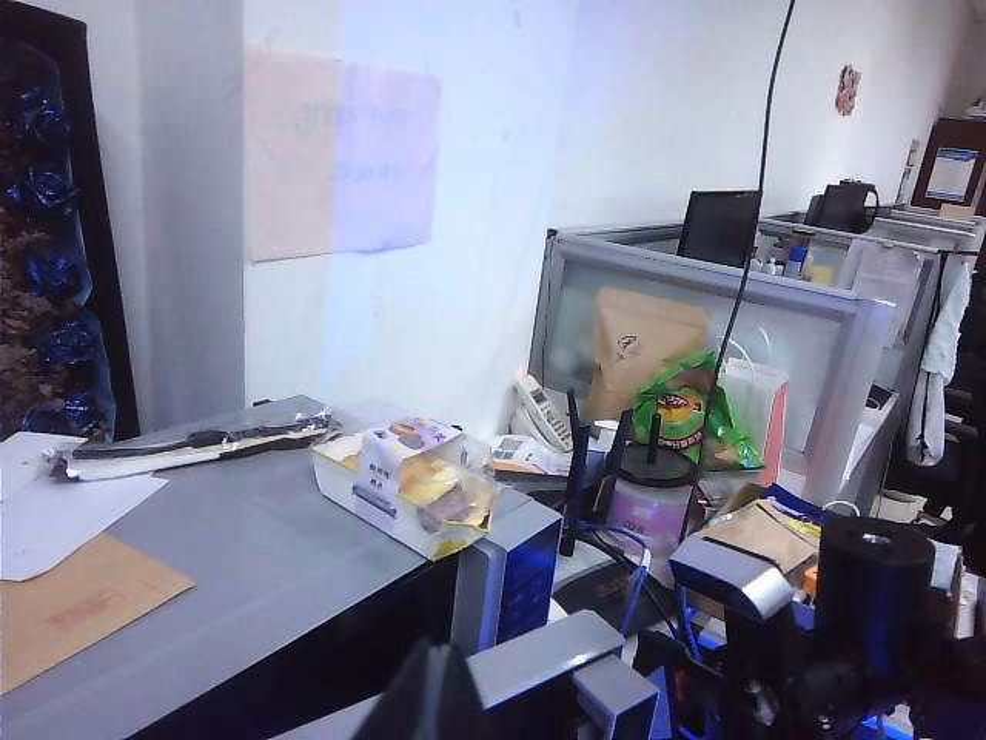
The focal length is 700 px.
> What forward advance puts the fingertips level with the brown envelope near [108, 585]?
Around 22.8 centimetres
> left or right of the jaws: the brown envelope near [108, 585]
Left
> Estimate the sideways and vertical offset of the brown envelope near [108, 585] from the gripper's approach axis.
Left 22.2 centimetres, down 22.4 centimetres
